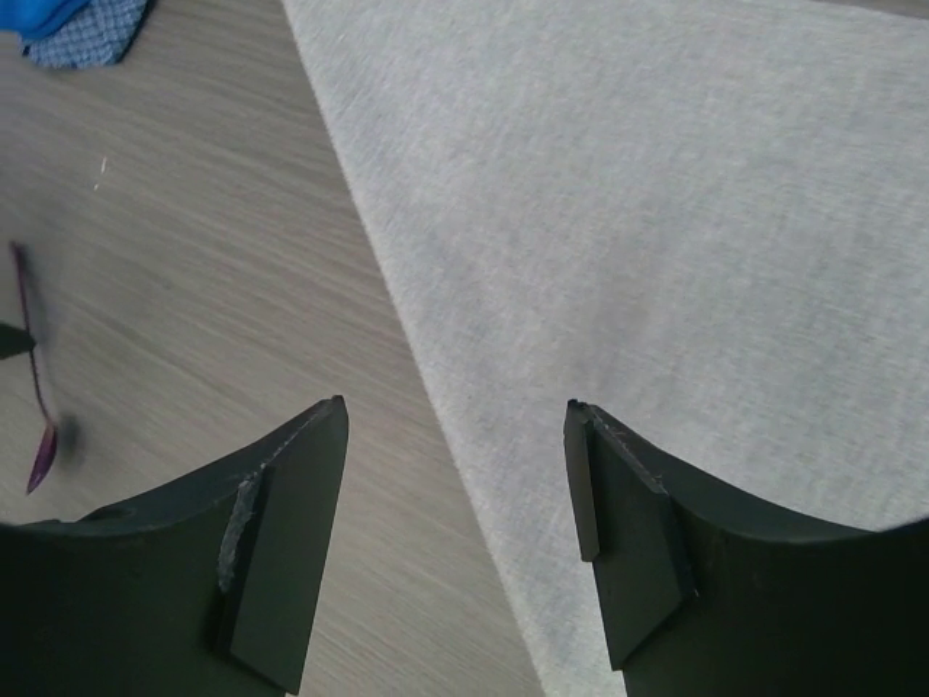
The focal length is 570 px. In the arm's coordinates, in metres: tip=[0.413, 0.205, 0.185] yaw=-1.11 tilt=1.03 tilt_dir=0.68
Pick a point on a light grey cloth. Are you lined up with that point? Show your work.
Light grey cloth: at (649, 209)
Going straight down, the gripper lands at: (564, 415)
Gap right in the picture ≈ 0.046 m
Gap up in the picture ≈ 0.107 m
Picture right, in the arm's axes = (cos(yaw), sin(yaw)) = (cos(-1.11), sin(-1.11)) = (0.445, -0.896)
Picture up, in the arm's axes = (-sin(yaw), cos(yaw)) = (0.896, 0.445)
Move = gap right · picture right + gap up · picture up = 0.046 · (0.445, -0.896) + 0.107 · (0.896, 0.445) = (0.116, 0.006) m
Target = tip + move = (0.413, 0.205) + (0.116, 0.006) = (0.529, 0.211) m
Length of the move = √(0.116² + 0.006²) = 0.116 m
Lined up (within 0.02 m)? 0.116 ≥ 0.02, so no
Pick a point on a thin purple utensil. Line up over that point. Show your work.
Thin purple utensil: at (50, 439)
Going straight down, the gripper lands at: (564, 415)
Gap right in the picture ≈ -0.388 m
Gap up in the picture ≈ -0.021 m
Picture right, in the arm's axes = (cos(yaw), sin(yaw)) = (cos(-1.11), sin(-1.11)) = (0.445, -0.896)
Picture up, in the arm's axes = (-sin(yaw), cos(yaw)) = (0.896, 0.445)
Move = gap right · picture right + gap up · picture up = -0.388 · (0.445, -0.896) + (-0.021) · (0.896, 0.445) = (-0.191, 0.338) m
Target = tip + move = (0.413, 0.205) + (-0.191, 0.338) = (0.222, 0.543) m
Length of the move = √((-0.191)² + 0.338²) = 0.388 m
Lined up before moving (within 0.02 m)? 0.388 ≥ 0.02, so no
